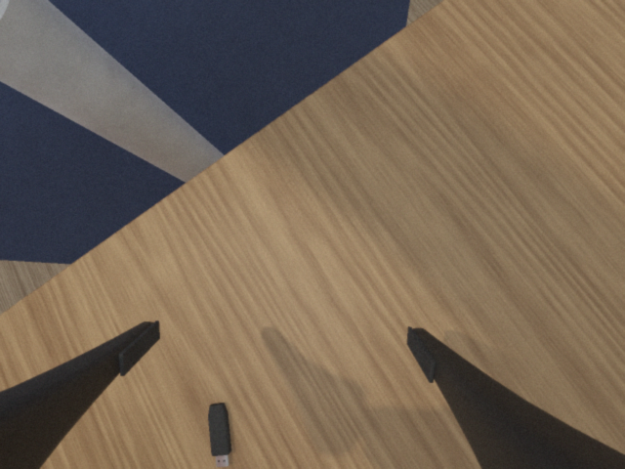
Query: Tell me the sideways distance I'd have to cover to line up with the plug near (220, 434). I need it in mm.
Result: Around 43 mm to the left.
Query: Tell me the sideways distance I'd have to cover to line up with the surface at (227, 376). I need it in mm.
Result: Around 42 mm to the left.
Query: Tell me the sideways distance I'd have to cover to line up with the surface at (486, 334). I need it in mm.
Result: Around 113 mm to the right.
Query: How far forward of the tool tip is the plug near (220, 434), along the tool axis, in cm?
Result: Something like 4 cm.
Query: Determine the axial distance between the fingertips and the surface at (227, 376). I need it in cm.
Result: 6 cm more.
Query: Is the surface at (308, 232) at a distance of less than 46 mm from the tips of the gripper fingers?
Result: no
